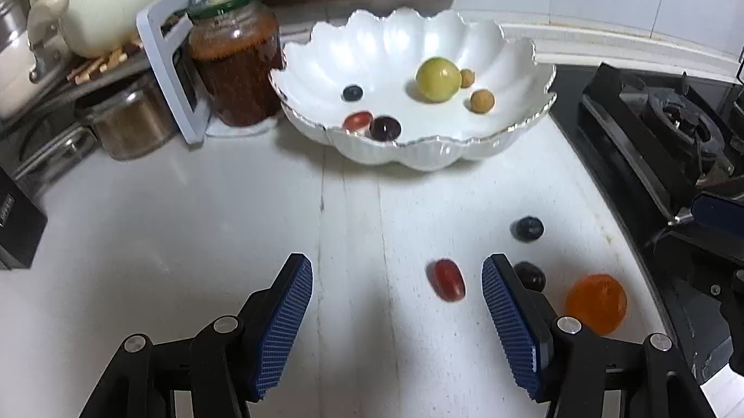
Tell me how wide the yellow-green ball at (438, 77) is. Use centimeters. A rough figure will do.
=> 5 cm
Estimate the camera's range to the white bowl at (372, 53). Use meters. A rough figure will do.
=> 0.41 m
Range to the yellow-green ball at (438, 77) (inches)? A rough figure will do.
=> 13 in
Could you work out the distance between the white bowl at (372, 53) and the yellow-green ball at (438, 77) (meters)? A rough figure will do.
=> 0.12 m
